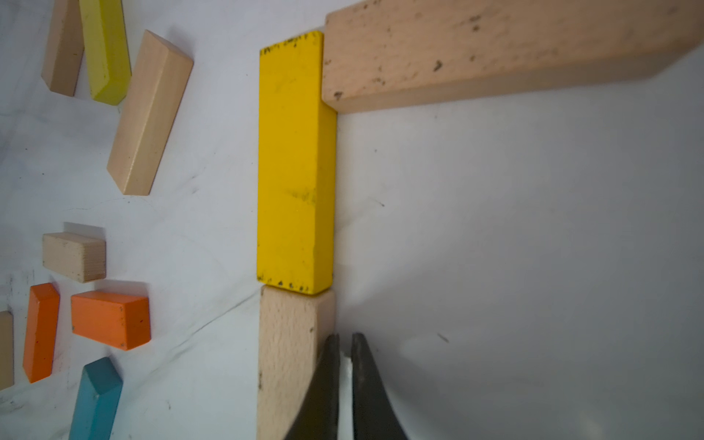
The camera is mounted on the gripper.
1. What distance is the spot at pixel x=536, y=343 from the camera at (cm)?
Around 7.1 cm
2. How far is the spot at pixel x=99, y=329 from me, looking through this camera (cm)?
Around 16.8 cm
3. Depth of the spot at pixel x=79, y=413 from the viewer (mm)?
Around 182 mm
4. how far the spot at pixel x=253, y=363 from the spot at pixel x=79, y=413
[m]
Around 0.178 m
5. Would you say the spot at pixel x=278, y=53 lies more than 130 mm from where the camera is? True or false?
False
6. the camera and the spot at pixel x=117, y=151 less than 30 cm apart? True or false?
True
